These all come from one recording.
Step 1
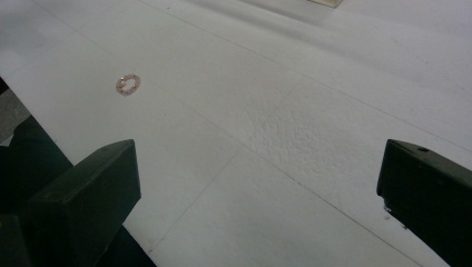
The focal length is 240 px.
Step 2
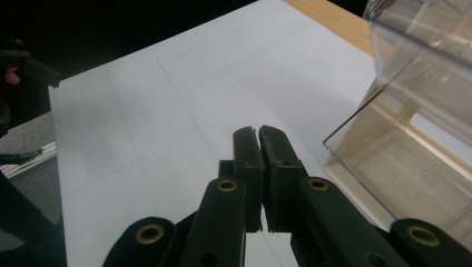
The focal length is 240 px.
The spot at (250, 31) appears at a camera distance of 47.6 cm.
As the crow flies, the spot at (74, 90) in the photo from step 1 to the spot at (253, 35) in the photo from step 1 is 21.0 cm.
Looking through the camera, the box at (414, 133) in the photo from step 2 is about 29.7 cm away.
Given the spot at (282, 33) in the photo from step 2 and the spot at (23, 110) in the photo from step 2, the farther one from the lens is the spot at (23, 110) in the photo from step 2.
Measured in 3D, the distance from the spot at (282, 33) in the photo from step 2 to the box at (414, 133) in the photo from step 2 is 28.8 cm.
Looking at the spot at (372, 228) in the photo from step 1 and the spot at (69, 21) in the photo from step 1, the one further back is the spot at (69, 21) in the photo from step 1.
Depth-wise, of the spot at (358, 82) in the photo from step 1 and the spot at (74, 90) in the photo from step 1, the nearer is the spot at (358, 82) in the photo from step 1.
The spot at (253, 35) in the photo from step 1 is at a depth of 27.1 cm.
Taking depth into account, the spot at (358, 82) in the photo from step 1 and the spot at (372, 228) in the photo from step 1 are 12.7 cm apart.
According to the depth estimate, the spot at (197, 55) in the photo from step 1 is 26.9 cm from the camera.
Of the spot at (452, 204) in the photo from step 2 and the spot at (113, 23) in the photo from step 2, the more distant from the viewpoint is the spot at (113, 23) in the photo from step 2.
